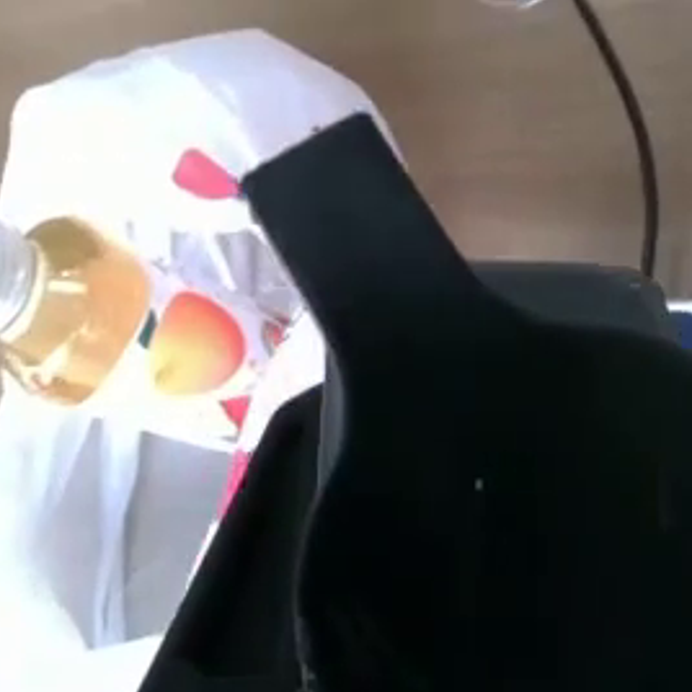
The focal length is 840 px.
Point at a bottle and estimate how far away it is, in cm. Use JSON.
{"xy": [96, 321], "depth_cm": 29.2}
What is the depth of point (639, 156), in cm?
34.3
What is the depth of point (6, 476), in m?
0.472
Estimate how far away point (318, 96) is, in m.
0.342
